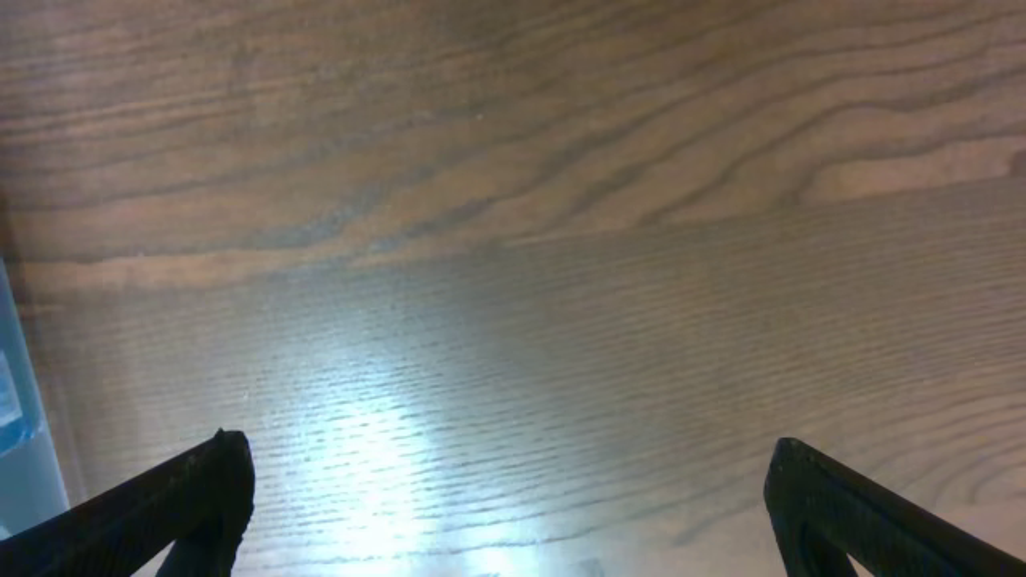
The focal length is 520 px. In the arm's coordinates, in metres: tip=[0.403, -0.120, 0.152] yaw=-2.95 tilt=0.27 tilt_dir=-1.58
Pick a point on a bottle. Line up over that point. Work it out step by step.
Bottle: at (34, 497)
Where the gripper would land: (491, 303)
Error right in the image ≈ -0.231 m
Error up in the image ≈ -0.100 m
Image right, in the arm's axes = (cos(yaw), sin(yaw)) = (cos(-2.95), sin(-2.95)) = (-0.982, -0.190)
Image up, in the arm's axes = (-sin(yaw), cos(yaw)) = (0.190, -0.982)
Move = error right · image right + error up · image up = -0.231 · (-0.982, -0.190) + (-0.100) · (0.190, -0.982) = (0.208, 0.142) m
Target = tip + move = (0.403, -0.120) + (0.208, 0.142) = (0.611, 0.022) m
Distance to move = √(0.208² + 0.142²) = 0.252 m
Lined up already (within 0.02 m)? 0.252 ≥ 0.02, so no
